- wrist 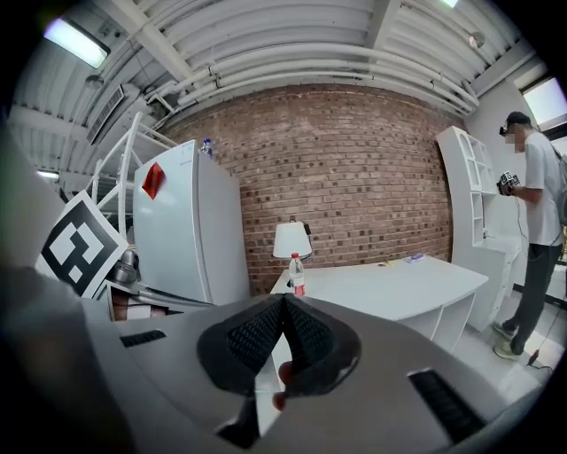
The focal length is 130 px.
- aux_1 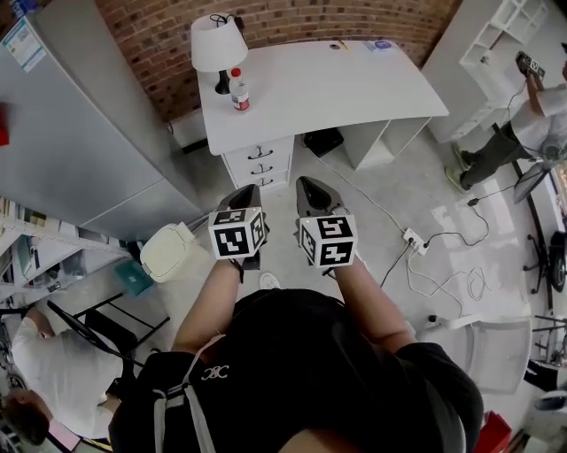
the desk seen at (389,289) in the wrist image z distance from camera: 20 in.
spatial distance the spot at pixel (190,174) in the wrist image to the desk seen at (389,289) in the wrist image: 41 in.
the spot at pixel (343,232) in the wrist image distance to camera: 39 in.
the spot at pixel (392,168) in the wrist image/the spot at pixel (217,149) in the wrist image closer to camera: The spot at pixel (392,168) in the wrist image.
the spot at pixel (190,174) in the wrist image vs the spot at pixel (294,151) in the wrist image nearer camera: The spot at pixel (190,174) in the wrist image.
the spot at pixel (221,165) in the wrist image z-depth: 42 in.
